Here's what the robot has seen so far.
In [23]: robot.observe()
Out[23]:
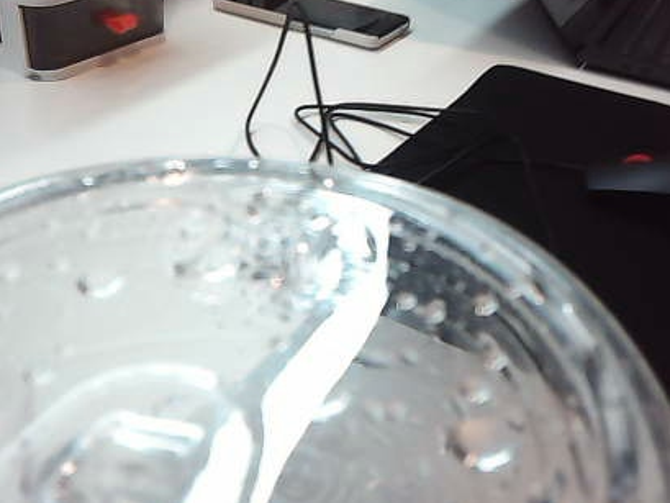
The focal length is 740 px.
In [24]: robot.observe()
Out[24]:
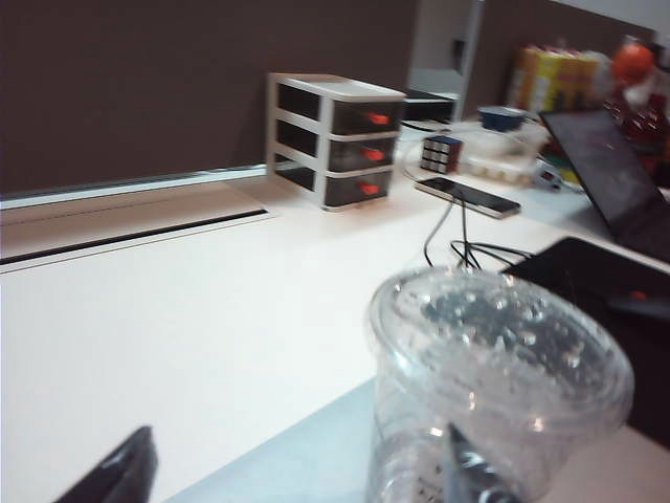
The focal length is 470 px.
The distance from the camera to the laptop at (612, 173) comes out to 0.772 m.
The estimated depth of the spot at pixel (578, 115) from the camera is 0.792 m.
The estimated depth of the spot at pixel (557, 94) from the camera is 1.031 m.
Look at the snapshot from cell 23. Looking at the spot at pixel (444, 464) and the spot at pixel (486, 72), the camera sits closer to the spot at pixel (444, 464).
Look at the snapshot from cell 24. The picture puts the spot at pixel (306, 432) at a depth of 0.280 m.
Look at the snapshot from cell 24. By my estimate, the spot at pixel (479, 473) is 0.081 m from the camera.
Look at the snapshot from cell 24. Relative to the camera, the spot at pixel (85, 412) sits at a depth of 0.299 m.
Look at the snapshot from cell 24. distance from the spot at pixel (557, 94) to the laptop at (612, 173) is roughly 0.338 m
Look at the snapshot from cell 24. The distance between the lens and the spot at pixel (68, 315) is 0.382 m.
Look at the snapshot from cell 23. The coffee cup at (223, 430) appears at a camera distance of 0.261 m.
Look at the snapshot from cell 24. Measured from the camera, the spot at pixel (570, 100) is 1.055 m away.
